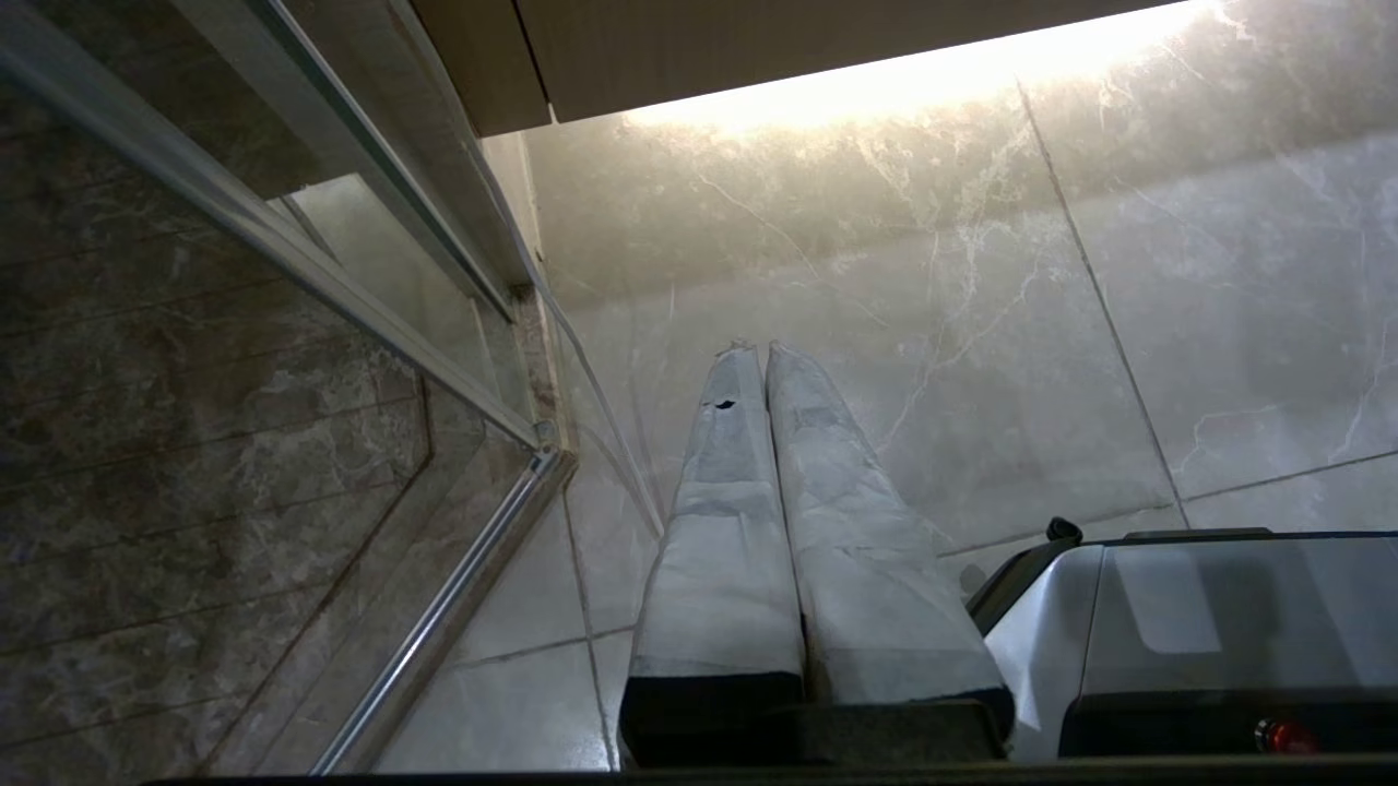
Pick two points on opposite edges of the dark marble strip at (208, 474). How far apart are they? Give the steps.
Actual size ≈ 7.3 cm
Edges: (202, 445), (218, 519)
Size in the image = √((218 - 202)² + (519 - 445)²) = 76 px
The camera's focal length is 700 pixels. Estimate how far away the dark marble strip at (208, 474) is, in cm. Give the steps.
Distance from the camera = focal length × actual size / size in the image = 700 × 7.3 / 76 = 67.2 cm
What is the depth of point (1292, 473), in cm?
66.4
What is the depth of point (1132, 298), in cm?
70.9
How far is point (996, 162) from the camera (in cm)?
74.7
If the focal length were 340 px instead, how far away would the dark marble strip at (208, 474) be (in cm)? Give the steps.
Distance from the camera = focal length × actual size / size in the image = 340 × 7.3 / 76 = 32.7 cm
